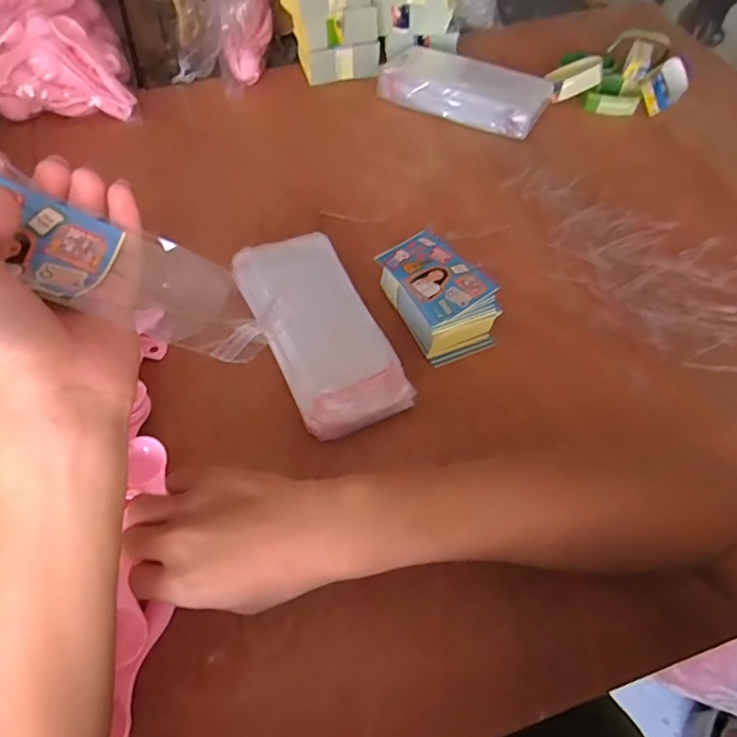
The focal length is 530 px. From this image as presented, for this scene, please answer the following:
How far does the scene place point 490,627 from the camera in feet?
1.088

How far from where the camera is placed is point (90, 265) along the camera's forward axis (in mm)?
254

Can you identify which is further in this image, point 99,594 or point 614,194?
point 614,194

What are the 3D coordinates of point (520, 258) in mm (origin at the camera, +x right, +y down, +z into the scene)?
(149, -107, 538)

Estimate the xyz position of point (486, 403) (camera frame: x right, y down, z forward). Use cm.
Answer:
(9.6, 2.9, 43.4)

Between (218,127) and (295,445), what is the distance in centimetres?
46.7

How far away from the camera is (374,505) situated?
0.284 m

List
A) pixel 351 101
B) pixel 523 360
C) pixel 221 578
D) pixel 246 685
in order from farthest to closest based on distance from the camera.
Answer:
pixel 351 101, pixel 523 360, pixel 246 685, pixel 221 578

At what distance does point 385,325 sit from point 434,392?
8.0 cm

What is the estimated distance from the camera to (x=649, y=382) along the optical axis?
0.441 m

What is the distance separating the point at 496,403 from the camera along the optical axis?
1.421 ft

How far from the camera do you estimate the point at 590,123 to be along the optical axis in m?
0.691

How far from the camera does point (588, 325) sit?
48.7cm

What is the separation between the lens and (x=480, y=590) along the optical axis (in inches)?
13.45

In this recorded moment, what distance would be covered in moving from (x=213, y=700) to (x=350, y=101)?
67.0 cm

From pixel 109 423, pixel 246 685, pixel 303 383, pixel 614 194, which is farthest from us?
pixel 614 194

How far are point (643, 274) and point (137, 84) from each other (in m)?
0.692

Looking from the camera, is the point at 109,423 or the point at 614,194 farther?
the point at 614,194

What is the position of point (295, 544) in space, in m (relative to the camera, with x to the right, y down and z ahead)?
(-0.039, 0.093, 0.273)

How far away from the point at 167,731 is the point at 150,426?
210 millimetres

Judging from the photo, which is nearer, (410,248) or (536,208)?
(410,248)

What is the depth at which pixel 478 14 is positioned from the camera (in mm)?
805

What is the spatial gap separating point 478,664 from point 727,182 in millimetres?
593
